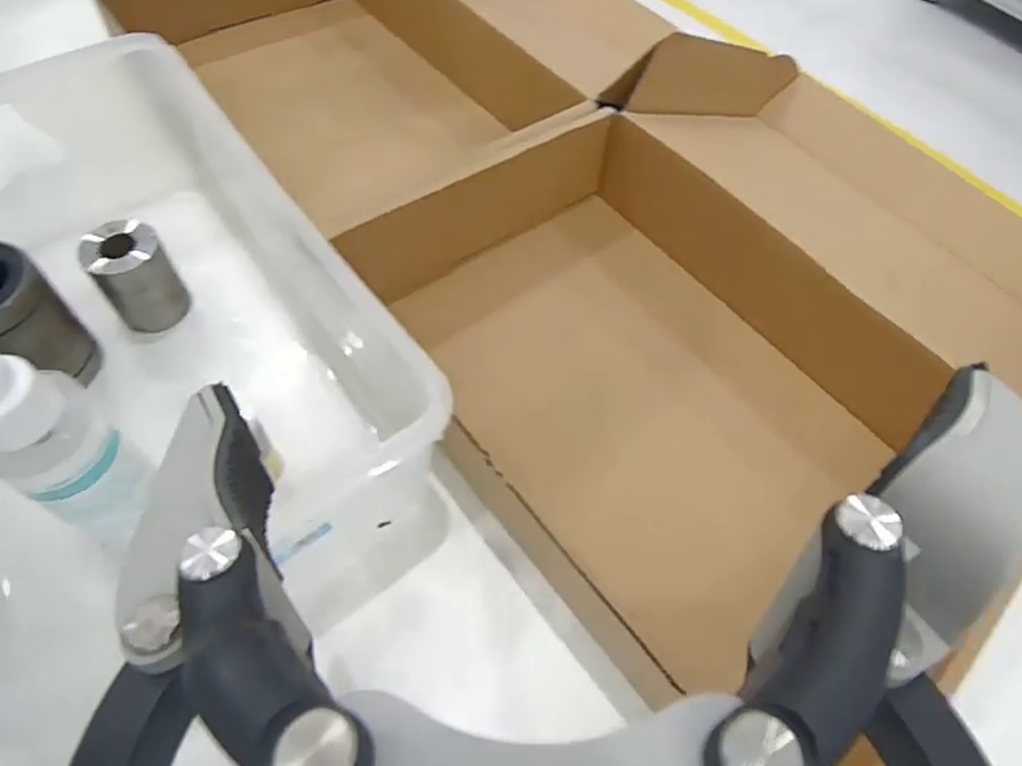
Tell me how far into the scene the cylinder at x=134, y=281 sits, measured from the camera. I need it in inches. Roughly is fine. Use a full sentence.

The cylinder at x=134, y=281 has a depth from the camera of 12 inches.

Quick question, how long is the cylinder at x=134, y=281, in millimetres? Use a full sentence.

The object referred to as the cylinder at x=134, y=281 is roughly 62 millimetres long.

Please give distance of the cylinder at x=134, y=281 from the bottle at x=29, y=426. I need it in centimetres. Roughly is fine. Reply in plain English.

Straight-line distance, the cylinder at x=134, y=281 to the bottle at x=29, y=426: 13 centimetres.

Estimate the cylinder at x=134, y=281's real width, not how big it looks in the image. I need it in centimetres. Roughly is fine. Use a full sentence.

To fit around the cylinder at x=134, y=281, the fingers should spread 4 centimetres.

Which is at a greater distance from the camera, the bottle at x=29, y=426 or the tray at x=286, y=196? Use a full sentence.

Between the tray at x=286, y=196 and the bottle at x=29, y=426, the one that lies farther from the camera is the tray.

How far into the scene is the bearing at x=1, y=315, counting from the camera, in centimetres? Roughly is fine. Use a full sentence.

From where the picture was taken, the bearing at x=1, y=315 is about 25 centimetres away.

